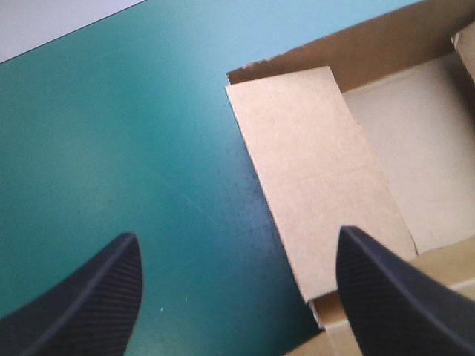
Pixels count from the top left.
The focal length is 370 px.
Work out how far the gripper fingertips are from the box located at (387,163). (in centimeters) 27.8 centimeters
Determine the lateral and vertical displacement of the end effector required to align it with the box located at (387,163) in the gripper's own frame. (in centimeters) right 14.7 centimeters and down 5.7 centimeters
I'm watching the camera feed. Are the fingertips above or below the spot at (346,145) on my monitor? below
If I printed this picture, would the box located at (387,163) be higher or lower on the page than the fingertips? higher
